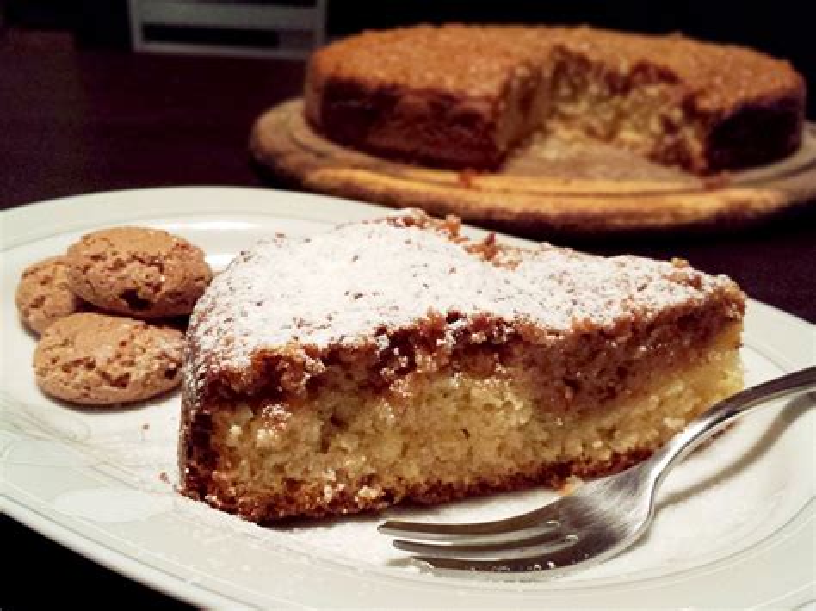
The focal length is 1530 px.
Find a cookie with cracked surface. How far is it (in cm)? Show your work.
Pixel: (107, 358)
Edge pixels: (35, 360), (179, 358)
Apparent size = √((179 − 35)² + (360 − 358)²) = 144 px
Actual size ≈ 3.9 cm
Distance = focal length × actual size ÷ apparent size = 1530 × 3.9 ÷ 144 = 41.4 cm
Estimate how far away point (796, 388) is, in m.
0.394
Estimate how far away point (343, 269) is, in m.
0.404
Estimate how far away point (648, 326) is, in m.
0.398
